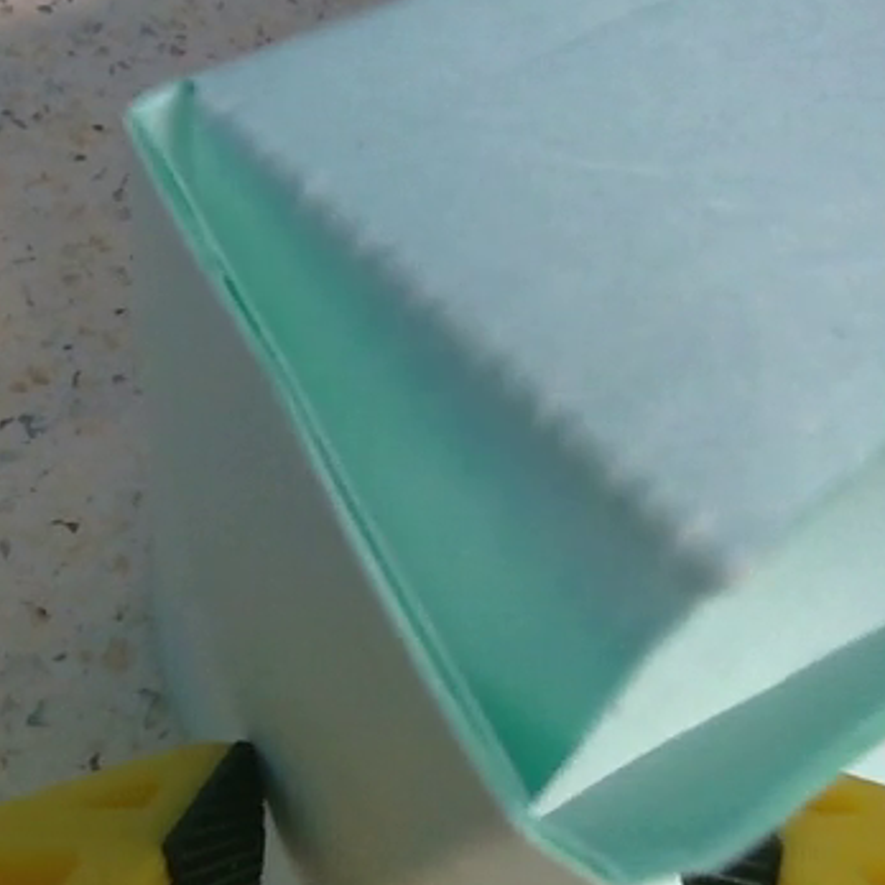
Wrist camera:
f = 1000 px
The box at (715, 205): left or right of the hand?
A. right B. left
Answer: A
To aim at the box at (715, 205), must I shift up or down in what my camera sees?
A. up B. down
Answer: A
